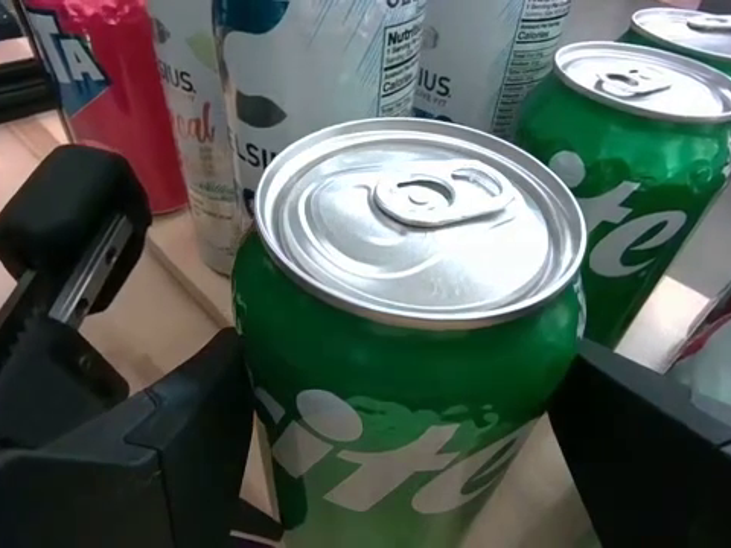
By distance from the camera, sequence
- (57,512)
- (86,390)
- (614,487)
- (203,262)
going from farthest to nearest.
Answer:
1. (203,262)
2. (86,390)
3. (614,487)
4. (57,512)

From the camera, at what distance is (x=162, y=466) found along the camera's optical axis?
62 mm

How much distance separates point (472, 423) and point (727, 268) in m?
1.96

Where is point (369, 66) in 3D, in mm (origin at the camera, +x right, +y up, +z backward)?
(1, 50, -118)

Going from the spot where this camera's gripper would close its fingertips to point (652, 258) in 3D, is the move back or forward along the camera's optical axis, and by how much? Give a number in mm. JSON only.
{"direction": "forward", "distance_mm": 41}

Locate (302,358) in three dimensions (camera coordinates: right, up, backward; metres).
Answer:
(-0.009, -0.013, -0.074)

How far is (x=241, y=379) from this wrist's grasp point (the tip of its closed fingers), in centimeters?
3.9

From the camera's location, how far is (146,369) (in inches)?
10.09

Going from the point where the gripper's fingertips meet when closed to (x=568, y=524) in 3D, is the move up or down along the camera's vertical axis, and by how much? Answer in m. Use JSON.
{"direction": "down", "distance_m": 0.068}

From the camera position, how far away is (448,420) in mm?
74

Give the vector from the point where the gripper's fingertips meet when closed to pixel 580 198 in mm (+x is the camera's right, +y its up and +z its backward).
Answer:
(51, 39, -31)

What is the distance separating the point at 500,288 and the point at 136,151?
217 millimetres

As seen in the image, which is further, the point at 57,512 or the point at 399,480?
the point at 399,480

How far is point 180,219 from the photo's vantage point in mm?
270

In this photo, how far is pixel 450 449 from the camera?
0.08 meters

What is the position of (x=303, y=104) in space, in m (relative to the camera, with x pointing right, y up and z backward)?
(-0.015, 0.042, -0.123)

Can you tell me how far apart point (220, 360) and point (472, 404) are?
0.143ft

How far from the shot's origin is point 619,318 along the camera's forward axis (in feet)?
0.56

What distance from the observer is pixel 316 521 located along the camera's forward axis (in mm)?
102

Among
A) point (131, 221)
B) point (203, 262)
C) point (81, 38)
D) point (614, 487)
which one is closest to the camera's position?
point (614, 487)

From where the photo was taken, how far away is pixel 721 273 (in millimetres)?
1610

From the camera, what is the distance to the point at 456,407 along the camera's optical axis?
2.86 inches

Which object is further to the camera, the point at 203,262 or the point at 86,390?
the point at 203,262

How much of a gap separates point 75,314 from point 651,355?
0.766ft

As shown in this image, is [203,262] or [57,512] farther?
[203,262]

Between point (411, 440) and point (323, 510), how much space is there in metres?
0.03

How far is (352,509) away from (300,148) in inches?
2.66
